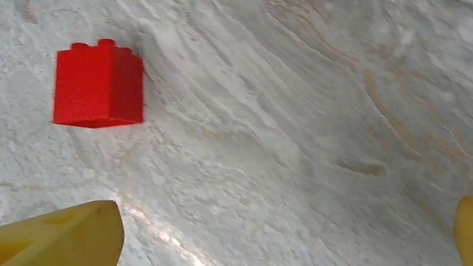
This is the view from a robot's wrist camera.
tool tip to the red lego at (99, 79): 5.3 inches
